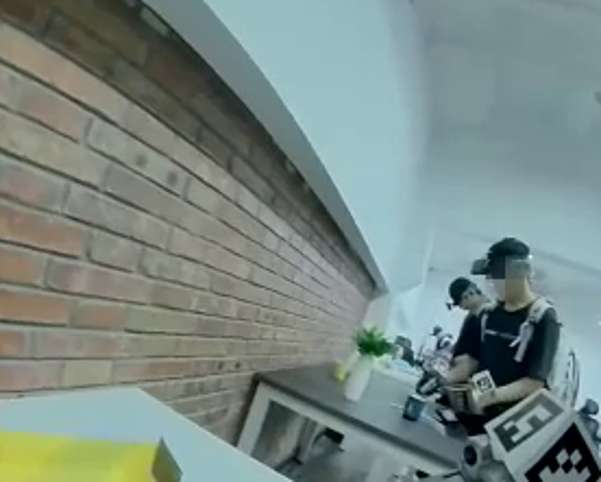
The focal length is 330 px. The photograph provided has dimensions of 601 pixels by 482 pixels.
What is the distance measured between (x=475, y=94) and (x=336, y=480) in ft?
10.30

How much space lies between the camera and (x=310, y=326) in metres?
1.56

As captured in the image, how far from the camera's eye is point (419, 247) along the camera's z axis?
2.99 metres

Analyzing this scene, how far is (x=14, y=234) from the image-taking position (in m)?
0.35

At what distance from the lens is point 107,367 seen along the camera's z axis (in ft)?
1.71

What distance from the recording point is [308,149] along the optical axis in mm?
892

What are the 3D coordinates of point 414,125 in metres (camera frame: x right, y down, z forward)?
(0.763, -0.775, 2.272)

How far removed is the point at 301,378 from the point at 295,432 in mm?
834

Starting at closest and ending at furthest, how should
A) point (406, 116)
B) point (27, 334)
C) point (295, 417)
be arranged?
point (27, 334)
point (295, 417)
point (406, 116)

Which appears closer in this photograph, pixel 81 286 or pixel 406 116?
pixel 81 286

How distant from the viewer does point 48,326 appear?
40.7 cm

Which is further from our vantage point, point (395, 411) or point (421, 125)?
point (421, 125)

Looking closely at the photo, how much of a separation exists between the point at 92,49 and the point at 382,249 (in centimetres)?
180.7

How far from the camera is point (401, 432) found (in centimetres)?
95.6

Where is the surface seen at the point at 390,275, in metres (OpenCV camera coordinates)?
(0.703, 0.253, 2.612)

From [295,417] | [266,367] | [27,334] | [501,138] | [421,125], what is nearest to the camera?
[27,334]

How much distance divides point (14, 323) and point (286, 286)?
944 millimetres

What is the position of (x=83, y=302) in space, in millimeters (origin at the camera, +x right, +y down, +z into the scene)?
(-360, 88, 468)

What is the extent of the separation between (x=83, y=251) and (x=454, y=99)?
123.49 inches

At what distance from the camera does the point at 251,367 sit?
1.08 m

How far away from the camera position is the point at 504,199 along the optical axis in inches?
112.90

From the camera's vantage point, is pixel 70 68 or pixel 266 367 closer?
pixel 70 68

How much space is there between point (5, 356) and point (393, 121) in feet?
5.83
